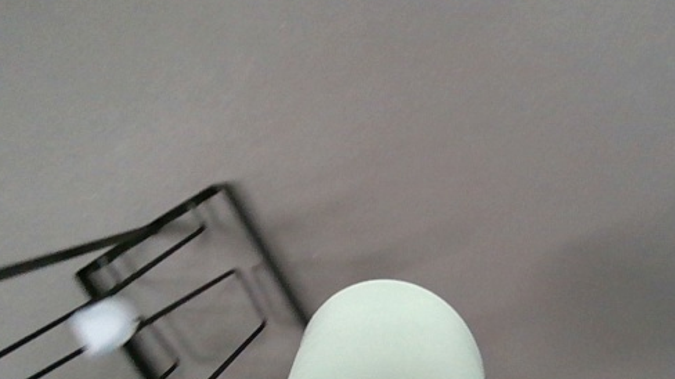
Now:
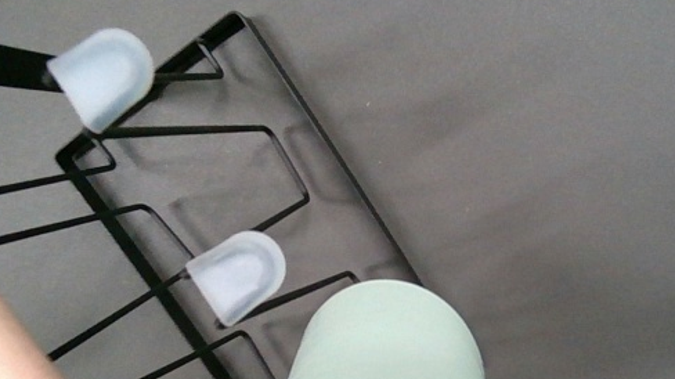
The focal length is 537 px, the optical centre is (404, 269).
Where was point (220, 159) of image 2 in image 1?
[200, 285]
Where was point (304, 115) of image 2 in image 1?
[264, 258]
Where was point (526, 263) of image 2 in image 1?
out of view
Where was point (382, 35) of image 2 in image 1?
[328, 204]
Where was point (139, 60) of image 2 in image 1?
[125, 322]
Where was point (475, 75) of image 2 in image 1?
[398, 240]
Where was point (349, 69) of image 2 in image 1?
[301, 227]
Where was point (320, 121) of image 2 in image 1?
[278, 263]
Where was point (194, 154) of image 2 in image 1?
[180, 279]
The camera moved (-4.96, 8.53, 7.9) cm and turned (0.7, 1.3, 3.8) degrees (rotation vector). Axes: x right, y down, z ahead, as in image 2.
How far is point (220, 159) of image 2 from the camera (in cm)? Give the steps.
Match in image 1: (200, 285)
Lens distortion: small
Corrected for the turn = (200, 285) rotated by (-0.7, -1.3, -3.8) degrees = (188, 306)
Disparity in y = 306 - 159 = 147 px
Pixels from centre = 306 - 269 = 37 px
Depth = (focal length * move down - pixels from centre * move ahead) / disparity = (537 * 8.53 - 37 * 7.9) / 147 = (4580.61 - 292.3) / 147 = 4288.31 / 147 = 29.2 cm
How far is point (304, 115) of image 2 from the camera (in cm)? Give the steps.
Match in image 1: (264, 258)
Lens distortion: small
Corrected for the turn = (264, 258) rotated by (-0.7, -1.3, -3.8) degrees = (251, 274)
Disparity in y = 274 - 115 = 159 px
Pixels from centre = 274 - 269 = 5 px
Depth = (focal length * move down - pixels from centre * move ahead) / disparity = (537 * 8.53 - 5 * 7.9) / 159 = (4580.61 - 39.5) / 159 = 4541.11 / 159 = 28.6 cm
